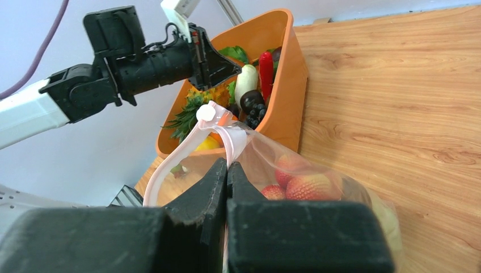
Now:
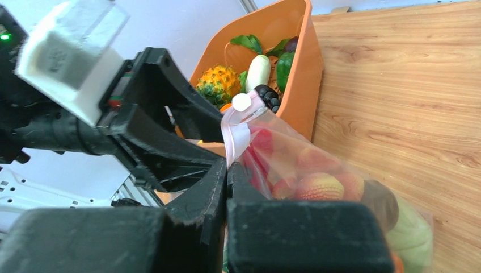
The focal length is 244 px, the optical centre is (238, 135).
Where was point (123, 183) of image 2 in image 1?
[115, 197]
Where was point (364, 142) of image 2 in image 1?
[349, 144]
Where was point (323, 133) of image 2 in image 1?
[310, 138]
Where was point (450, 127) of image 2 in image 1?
[426, 126]
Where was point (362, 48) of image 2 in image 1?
[343, 56]
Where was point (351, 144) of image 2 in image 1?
[337, 147]
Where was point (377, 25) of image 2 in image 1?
[356, 34]
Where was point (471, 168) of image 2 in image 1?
[446, 163]
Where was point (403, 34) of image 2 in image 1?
[380, 41]
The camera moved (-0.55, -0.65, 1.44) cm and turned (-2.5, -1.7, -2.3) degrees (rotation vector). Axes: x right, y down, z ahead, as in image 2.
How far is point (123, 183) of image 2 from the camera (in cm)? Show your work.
Same point in image 1: (115, 197)
Lens distortion: small
Corrected for the turn = (115, 197) rotated by (2.5, 1.7, 2.3) degrees = (123, 180)
Shift in y = 180 - 183 = -3 px, too small to triangulate
Depth: about 80.6 cm
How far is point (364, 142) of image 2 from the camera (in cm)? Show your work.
Same point in image 1: (349, 144)
Lens distortion: small
Corrected for the turn = (349, 144) rotated by (2.5, 1.7, 2.3) degrees = (357, 138)
Shift in x = 357 - 364 = -7 px, too small to triangulate
Depth: about 43.5 cm
